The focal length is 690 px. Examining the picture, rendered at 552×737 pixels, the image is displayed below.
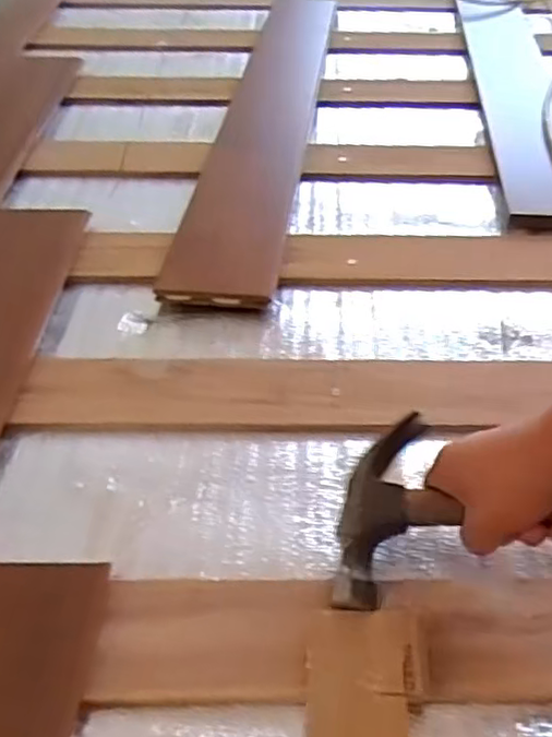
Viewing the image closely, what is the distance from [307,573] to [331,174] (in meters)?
0.56

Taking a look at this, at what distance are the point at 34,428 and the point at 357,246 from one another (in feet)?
1.28

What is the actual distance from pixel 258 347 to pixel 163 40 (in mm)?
805

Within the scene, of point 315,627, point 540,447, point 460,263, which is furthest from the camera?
point 460,263

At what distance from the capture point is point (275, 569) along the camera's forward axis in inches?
20.99

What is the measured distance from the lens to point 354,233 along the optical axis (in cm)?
81.2

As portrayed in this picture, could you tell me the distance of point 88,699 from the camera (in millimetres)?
472

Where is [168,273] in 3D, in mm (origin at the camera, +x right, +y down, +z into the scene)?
(-118, -106, 773)

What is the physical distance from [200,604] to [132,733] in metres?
0.09

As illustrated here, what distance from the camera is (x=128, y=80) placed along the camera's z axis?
111.4 centimetres

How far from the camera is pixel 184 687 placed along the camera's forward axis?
474 millimetres

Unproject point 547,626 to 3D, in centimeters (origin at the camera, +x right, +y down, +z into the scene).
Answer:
(19.1, 18.0, 48.8)

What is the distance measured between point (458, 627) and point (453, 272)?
398mm

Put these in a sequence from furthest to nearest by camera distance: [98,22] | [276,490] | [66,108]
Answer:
[98,22] → [66,108] → [276,490]

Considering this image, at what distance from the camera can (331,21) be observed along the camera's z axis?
1.25 metres

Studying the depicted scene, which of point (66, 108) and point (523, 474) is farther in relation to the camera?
point (66, 108)

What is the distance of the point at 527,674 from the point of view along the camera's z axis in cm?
47.0

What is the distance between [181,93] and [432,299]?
1.903ft

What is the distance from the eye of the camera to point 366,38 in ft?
4.01

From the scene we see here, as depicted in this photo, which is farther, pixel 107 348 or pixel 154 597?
pixel 107 348

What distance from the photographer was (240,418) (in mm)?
630

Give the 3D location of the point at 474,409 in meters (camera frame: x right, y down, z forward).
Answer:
(0.181, 0.037, 0.627)
